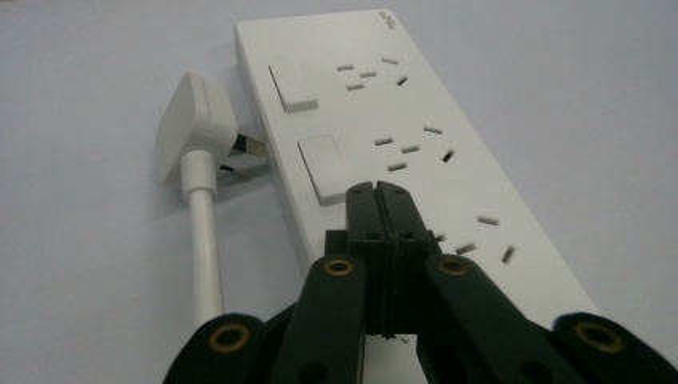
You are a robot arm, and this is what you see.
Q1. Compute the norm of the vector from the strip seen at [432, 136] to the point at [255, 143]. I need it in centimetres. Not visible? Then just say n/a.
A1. 7.3 cm.

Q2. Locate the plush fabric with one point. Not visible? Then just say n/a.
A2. n/a

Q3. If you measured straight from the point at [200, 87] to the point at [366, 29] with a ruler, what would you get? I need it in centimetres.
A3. 9.3 cm.

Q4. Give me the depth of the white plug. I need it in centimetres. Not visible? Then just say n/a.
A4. 11.6 cm.

